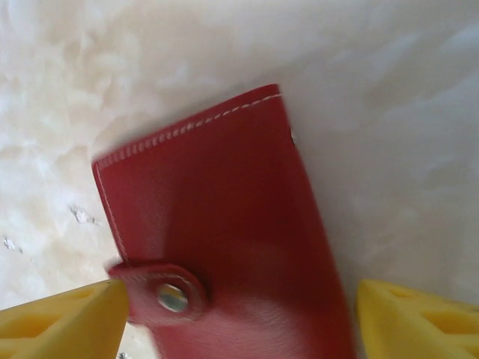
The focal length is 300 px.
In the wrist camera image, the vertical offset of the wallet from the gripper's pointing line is 6 mm up.
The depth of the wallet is 95 mm.
